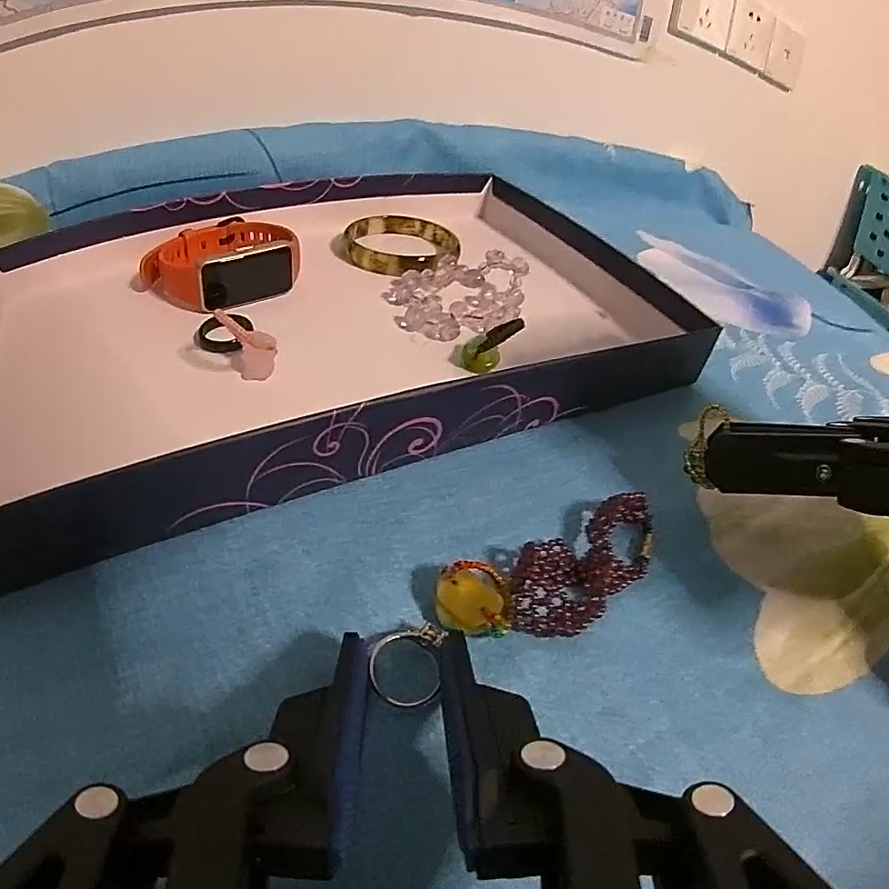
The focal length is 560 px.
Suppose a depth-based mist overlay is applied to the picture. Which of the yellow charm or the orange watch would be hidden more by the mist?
the orange watch

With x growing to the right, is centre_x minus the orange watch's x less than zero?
no

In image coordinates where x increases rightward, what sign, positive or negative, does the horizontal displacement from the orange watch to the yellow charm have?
positive

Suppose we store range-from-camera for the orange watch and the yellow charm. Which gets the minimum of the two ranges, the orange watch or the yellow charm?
the yellow charm

